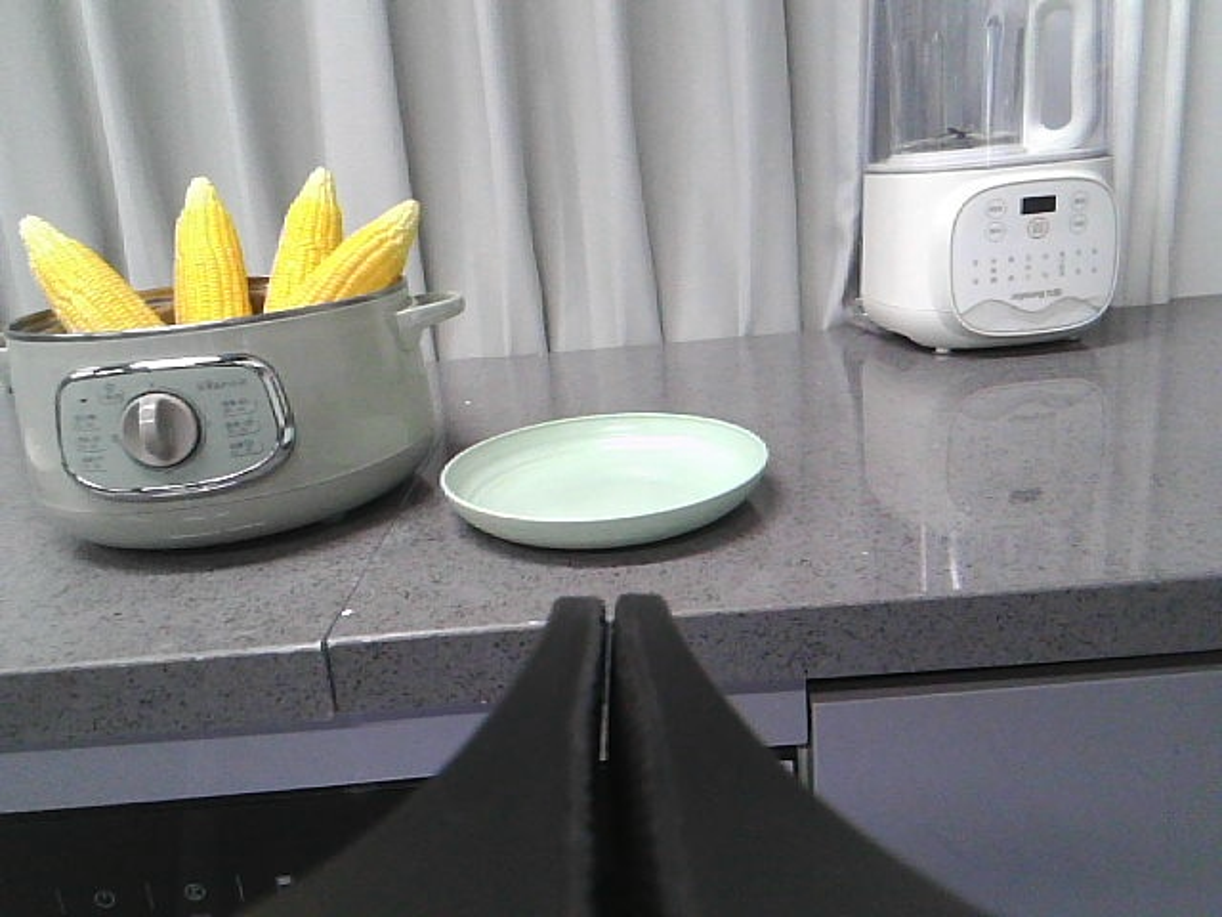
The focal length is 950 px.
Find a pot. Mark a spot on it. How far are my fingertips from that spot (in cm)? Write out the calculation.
Where the fingertips would meet: at (613, 665), depth: about 12.0 cm
Pot: at (210, 430), depth: about 50.4 cm
Forward = object depth - fingertip depth = 50.4 - 12.0 = 38.4 cm
Right of the fingertips: about -21.3 cm
Down from the fingertips: about -2.9 cm
Straight-line distance = sqrt(forward^2 + right^2 + down^2) = sqrt(38.4^2 + (-21.3)^2 + (-2.9)^2) = 44.0 cm
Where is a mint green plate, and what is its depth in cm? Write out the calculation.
Location: (608, 474)
Opposite edges: (440, 481), (758, 481)
Size in pixels = 758 - 440 = 318 px
Physical size: about 19.0 cm
Distance = focal length * physical size / size in pixels = 950 * 19.0 / 318 = 56.8 cm
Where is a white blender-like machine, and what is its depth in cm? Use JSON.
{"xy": [988, 211], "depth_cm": 80.9}
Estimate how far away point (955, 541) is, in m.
0.49
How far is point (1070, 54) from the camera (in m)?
0.82
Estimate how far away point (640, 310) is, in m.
1.05
